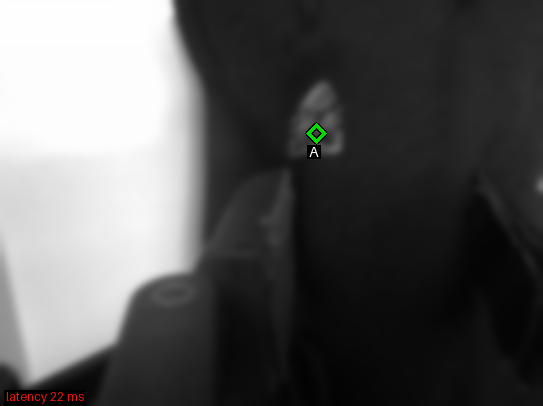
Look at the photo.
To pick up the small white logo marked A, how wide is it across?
0.012 metres.
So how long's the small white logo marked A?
0.016 metres.
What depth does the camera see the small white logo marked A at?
0.112 metres.
